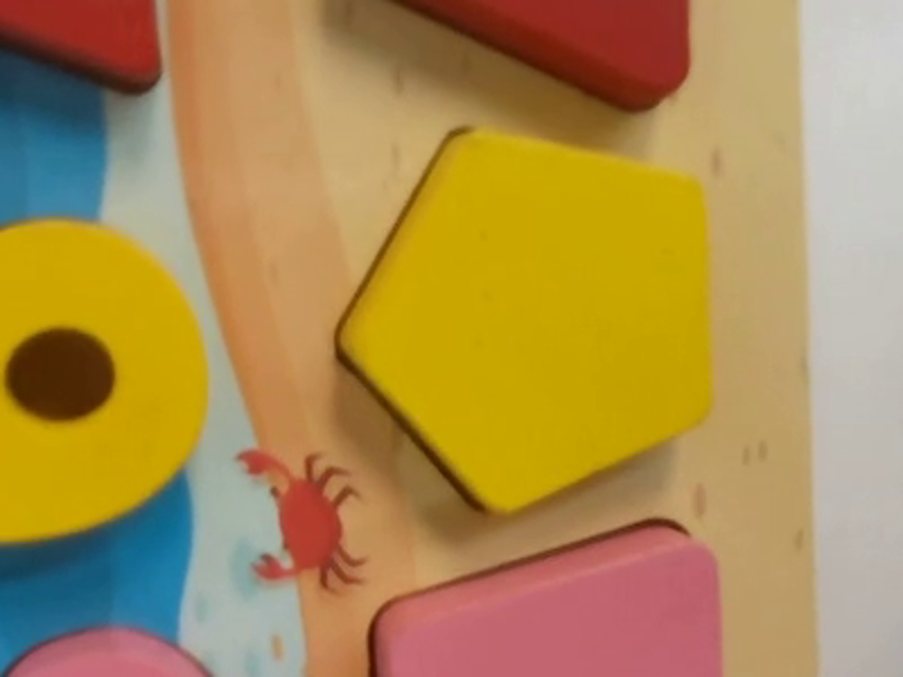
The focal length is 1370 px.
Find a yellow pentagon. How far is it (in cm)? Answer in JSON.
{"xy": [533, 314], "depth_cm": 12.8}
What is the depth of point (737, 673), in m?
0.14
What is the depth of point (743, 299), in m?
0.14
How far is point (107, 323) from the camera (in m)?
0.12
